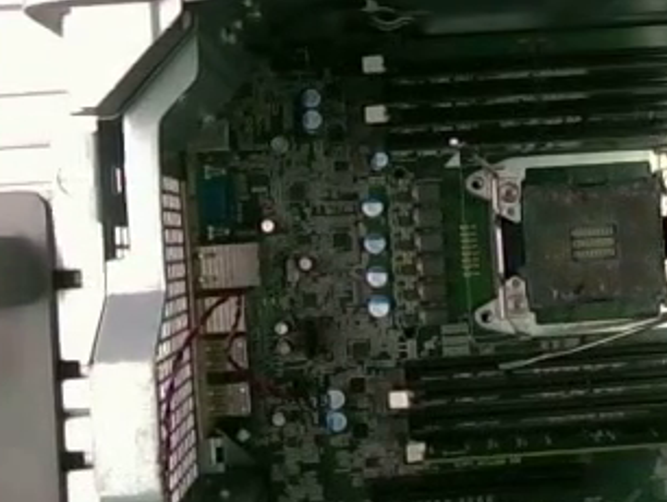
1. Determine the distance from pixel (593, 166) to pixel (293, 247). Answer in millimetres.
131 millimeters
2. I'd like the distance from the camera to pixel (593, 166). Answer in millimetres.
357 millimeters
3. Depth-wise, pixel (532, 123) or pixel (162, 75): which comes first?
pixel (162, 75)
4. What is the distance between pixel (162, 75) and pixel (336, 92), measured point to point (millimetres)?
140 millimeters
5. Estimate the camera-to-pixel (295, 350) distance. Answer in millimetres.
363 millimeters
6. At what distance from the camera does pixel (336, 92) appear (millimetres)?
360 millimeters
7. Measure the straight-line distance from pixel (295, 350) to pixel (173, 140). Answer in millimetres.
144 millimeters
